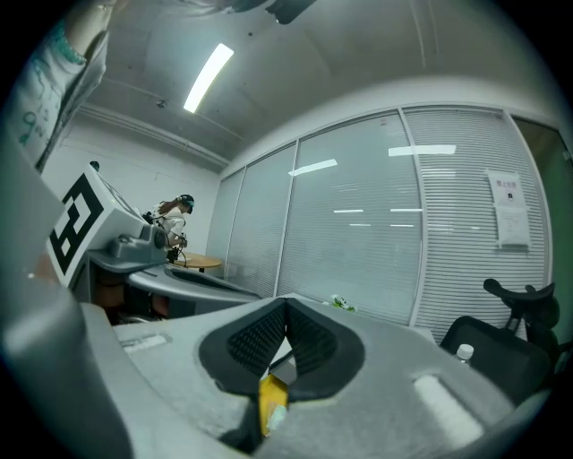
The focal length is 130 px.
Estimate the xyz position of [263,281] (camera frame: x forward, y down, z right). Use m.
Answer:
(1.411, 0.553, -0.267)

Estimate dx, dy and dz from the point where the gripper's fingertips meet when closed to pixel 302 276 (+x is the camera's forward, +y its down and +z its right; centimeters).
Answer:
(101.8, 34.4, 12.8)

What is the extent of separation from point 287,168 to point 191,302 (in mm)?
1637

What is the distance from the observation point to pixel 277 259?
1.344 metres

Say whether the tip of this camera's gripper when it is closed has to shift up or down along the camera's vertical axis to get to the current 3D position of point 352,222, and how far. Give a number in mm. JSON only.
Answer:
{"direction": "up", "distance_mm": 109}

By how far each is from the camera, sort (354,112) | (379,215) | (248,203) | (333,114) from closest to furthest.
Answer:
(379,215) → (354,112) → (333,114) → (248,203)

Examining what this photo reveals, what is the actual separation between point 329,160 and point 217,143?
306.8 cm

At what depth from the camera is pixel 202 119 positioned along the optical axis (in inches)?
84.72

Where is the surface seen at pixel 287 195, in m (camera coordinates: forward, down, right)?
(1.421, -0.370, -0.003)

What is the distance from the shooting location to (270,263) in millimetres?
1390

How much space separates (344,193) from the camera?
102.2cm

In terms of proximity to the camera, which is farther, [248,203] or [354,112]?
[248,203]

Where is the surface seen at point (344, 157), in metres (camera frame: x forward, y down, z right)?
(1.071, -0.652, 0.501)

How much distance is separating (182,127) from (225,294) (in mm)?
3820

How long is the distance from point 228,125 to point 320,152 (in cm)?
256.9

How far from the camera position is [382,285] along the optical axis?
72.6 cm

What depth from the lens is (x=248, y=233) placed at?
5.781ft

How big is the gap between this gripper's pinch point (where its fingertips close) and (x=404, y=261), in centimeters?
92.6

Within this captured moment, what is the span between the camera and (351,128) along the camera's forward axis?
41.77 inches

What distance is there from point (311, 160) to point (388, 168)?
2.471 ft

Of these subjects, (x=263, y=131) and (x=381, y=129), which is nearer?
(x=381, y=129)

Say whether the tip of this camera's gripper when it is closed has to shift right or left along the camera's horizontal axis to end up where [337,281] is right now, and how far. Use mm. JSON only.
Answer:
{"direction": "right", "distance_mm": 367}

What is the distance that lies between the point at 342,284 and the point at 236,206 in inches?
75.55

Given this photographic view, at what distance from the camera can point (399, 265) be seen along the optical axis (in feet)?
2.245

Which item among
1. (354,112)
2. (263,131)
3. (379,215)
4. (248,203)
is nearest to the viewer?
(379,215)

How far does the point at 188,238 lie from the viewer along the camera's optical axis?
2.486 meters

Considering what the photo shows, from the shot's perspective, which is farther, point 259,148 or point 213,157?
point 213,157
